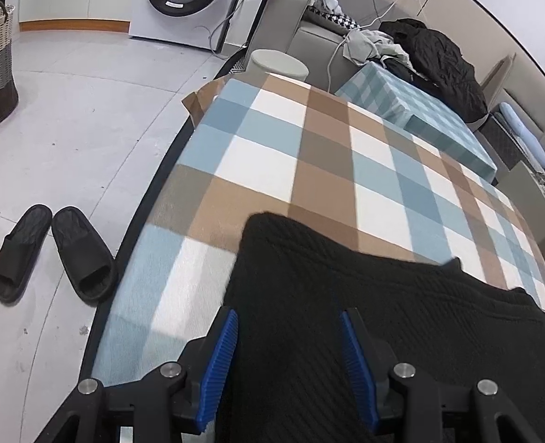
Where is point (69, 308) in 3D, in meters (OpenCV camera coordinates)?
(-0.508, 0.205, 0.562)

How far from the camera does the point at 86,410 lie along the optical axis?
0.169 ft

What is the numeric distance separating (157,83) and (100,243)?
1049 millimetres

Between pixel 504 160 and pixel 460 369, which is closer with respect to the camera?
pixel 460 369

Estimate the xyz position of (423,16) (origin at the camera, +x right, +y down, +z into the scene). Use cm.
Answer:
(126.0, -181.2, 175.7)

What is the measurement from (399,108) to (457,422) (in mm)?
1227

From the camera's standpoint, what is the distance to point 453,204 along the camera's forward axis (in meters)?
0.405

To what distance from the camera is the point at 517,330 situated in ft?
0.892

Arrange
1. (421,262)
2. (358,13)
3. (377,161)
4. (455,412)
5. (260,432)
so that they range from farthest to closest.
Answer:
(358,13), (377,161), (421,262), (260,432), (455,412)

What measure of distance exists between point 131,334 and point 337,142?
0.333 meters

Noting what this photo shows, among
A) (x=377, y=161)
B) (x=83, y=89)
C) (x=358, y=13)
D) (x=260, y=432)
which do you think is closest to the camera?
(x=260, y=432)

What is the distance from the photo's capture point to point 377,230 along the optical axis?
0.289 m

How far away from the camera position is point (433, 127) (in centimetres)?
103.8

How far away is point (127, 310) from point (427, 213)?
364 mm

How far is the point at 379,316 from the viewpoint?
0.680ft

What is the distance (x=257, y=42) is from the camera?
1.536 meters

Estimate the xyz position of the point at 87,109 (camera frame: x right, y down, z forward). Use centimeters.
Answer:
(-85.0, -52.5, 104.9)

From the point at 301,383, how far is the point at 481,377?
0.709ft

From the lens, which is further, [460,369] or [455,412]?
[460,369]

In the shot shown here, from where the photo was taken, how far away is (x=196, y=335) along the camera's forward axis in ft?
0.545

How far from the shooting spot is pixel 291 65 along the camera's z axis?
1.413 meters

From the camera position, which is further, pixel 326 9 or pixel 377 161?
pixel 326 9

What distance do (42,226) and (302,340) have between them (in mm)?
832
